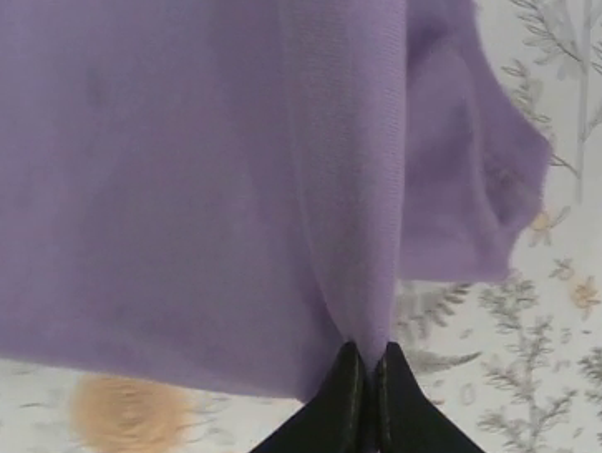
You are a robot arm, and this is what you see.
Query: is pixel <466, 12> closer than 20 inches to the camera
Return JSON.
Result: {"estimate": true}
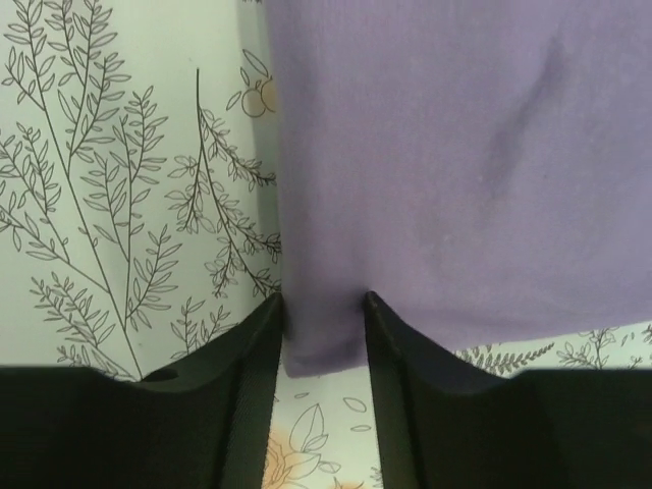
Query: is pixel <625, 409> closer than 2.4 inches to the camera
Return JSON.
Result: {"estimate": true}
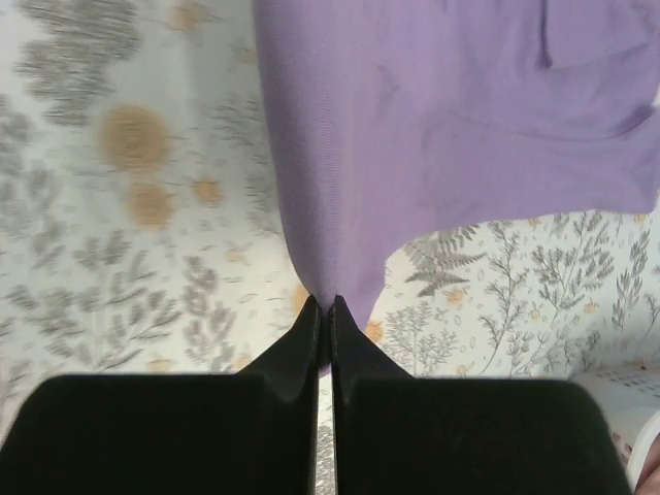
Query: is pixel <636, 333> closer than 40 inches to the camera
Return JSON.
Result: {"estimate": true}
